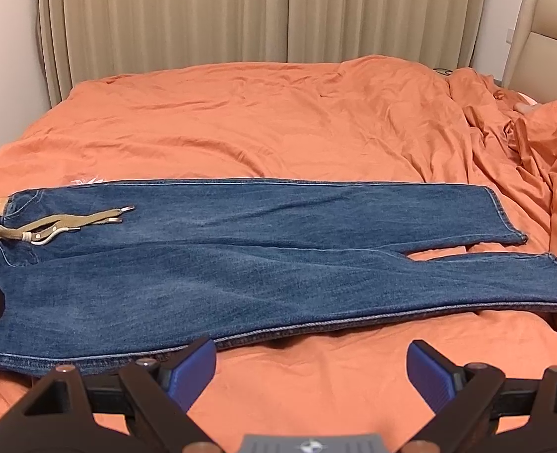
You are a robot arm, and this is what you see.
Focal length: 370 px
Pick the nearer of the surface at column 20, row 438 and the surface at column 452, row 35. surface at column 20, row 438
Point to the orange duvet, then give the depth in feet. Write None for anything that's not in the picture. column 317, row 120, 2.8 ft
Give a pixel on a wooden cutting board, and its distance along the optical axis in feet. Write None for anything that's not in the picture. None
